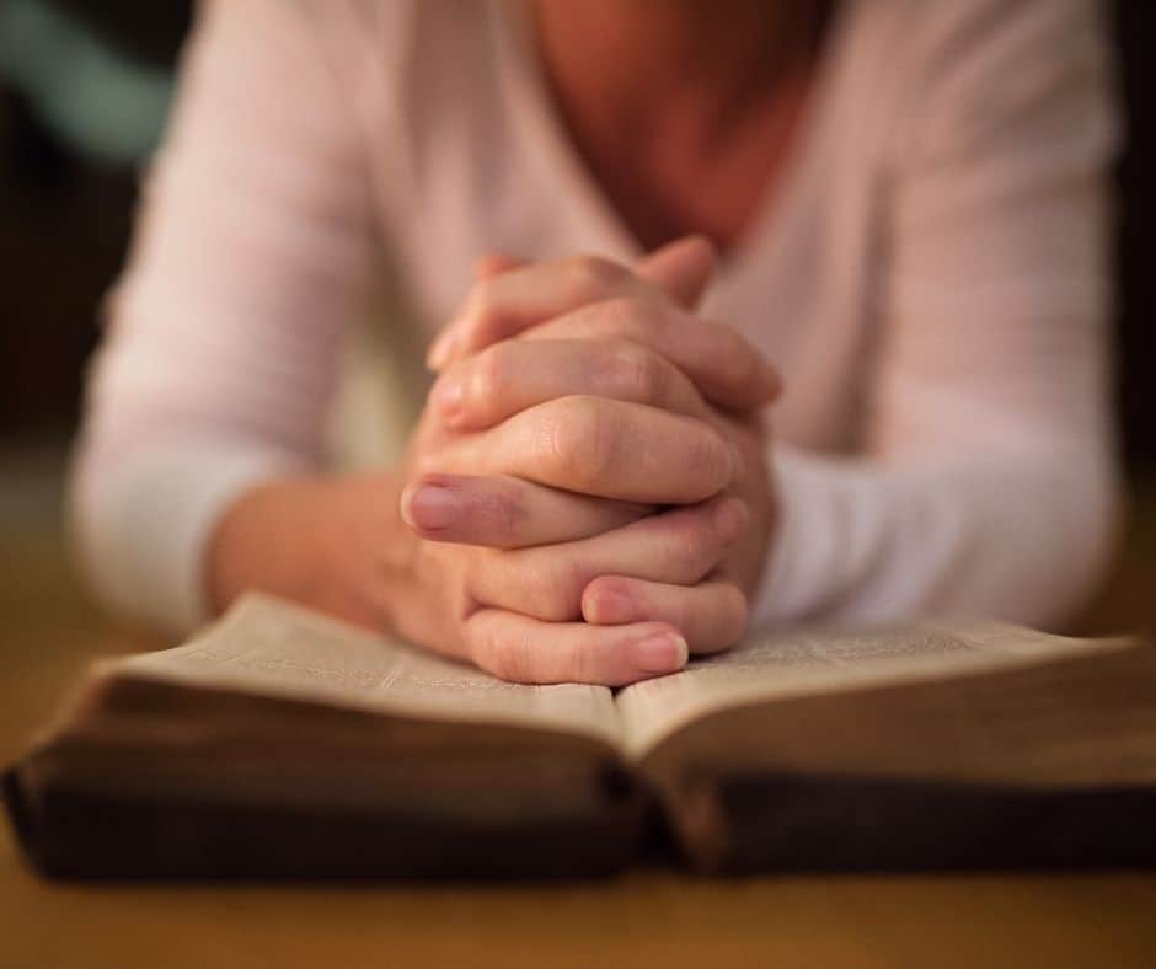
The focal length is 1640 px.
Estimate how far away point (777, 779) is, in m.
0.293
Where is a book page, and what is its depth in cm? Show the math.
Position in the image: (362, 673)
Endpoints: (107, 662), (616, 717)
Apparent size = √((616 - 107)² + (717 - 662)²) = 512 px
Actual size ≈ 10.8 cm
Depth = focal length × actual size / apparent size = 1640 × 10.8 / 512 = 34.6 cm
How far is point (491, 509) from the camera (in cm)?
36.9
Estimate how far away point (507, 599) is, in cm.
38.1
